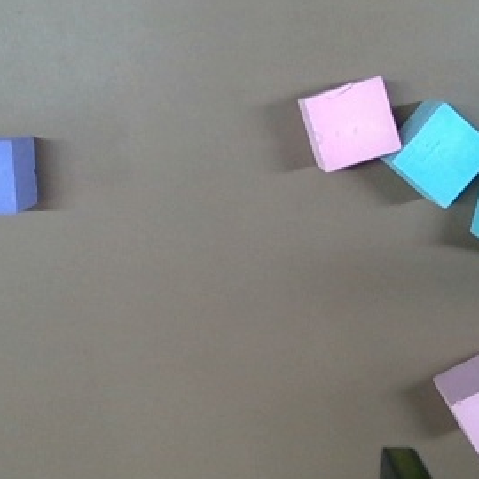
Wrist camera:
how wide the pink block at column 348, row 119 is? Use inches.

2.6

Does the blue block at column 447, row 153 fit in 2in of space side to side? Write 1 for yes and 0 for no.

0

If I'm looking through this camera, how far away is the blue block at column 447, row 153? Use inches.

21.2

